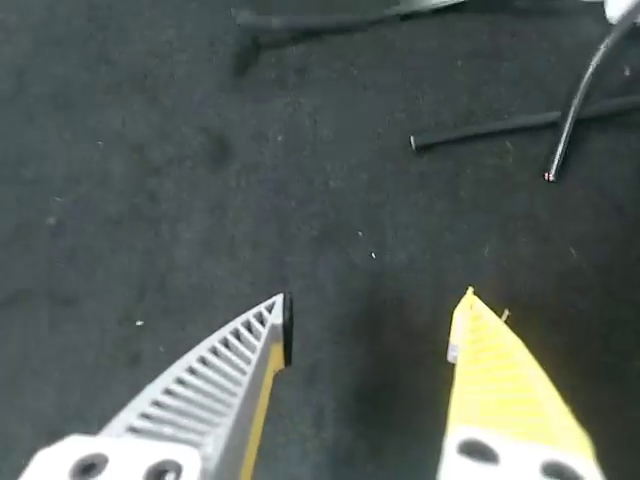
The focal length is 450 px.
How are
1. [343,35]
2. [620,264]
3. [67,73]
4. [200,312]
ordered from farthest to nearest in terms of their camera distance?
[67,73] → [343,35] → [200,312] → [620,264]

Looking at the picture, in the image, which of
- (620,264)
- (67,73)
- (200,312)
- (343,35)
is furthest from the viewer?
(67,73)

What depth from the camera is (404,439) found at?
14.3 centimetres

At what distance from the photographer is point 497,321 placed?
0.105 metres

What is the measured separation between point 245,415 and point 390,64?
14.4 cm

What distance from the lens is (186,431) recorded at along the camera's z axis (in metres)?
0.081

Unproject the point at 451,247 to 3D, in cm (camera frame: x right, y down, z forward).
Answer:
(4.9, 0.5, 15.6)

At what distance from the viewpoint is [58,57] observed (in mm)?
222

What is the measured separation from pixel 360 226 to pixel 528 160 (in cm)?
6.2

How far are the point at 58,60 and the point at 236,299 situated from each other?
0.153m

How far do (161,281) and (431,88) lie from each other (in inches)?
5.02

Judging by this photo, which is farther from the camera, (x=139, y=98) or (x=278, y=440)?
(x=139, y=98)

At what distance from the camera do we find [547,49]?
0.553ft

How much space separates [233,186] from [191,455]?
0.401 feet

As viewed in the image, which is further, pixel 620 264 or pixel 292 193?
pixel 292 193

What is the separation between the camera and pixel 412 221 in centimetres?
16.1

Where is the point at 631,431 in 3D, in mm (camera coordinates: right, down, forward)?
(93, 57, 130)

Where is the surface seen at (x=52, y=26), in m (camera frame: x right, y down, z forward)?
(-0.129, -0.104, 0.229)

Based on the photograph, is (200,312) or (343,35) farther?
(343,35)

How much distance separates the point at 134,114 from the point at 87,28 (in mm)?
61

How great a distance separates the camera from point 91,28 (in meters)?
0.222

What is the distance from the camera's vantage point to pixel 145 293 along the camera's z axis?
176 millimetres

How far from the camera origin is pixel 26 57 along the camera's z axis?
22.6cm
